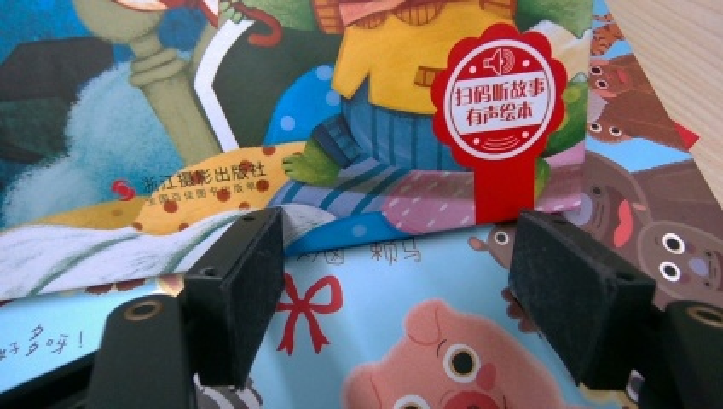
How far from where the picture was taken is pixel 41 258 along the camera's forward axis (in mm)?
88

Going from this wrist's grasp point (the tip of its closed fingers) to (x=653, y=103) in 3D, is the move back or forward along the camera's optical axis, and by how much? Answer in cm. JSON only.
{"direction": "forward", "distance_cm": 2.2}

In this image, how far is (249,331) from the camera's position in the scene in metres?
0.068

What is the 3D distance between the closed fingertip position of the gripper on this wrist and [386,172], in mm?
26

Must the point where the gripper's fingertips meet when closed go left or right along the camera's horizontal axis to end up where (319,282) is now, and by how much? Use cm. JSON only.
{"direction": "left", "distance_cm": 2.0}

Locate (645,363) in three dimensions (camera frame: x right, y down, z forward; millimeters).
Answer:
(47, 26, 61)

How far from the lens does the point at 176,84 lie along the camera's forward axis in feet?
0.275

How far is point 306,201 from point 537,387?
0.074m

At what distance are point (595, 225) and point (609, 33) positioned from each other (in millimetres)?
92

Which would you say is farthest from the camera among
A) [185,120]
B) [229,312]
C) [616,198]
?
[616,198]

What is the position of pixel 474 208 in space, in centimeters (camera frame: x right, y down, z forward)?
(2.9, 0.1, 9.4)

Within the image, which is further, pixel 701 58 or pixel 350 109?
pixel 701 58

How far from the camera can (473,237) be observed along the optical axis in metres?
0.104

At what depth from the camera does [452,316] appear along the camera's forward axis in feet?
0.327

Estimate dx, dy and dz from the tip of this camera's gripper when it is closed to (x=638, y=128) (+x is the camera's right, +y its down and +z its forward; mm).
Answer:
(88, -33, 16)

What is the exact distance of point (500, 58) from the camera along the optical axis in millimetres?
85

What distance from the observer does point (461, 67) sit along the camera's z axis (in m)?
0.085

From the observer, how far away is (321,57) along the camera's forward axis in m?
0.083

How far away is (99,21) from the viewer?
81 millimetres

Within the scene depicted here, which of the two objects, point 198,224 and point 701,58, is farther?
point 701,58

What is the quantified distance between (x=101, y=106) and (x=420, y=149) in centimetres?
7.4

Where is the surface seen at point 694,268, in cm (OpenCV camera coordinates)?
(9.6, 1.9, 10.6)

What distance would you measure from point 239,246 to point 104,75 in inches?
2.06

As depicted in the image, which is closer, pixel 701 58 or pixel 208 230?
pixel 208 230

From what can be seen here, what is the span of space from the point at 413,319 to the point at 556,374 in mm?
38

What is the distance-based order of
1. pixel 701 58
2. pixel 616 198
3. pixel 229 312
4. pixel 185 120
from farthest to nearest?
pixel 701 58 > pixel 616 198 > pixel 185 120 > pixel 229 312
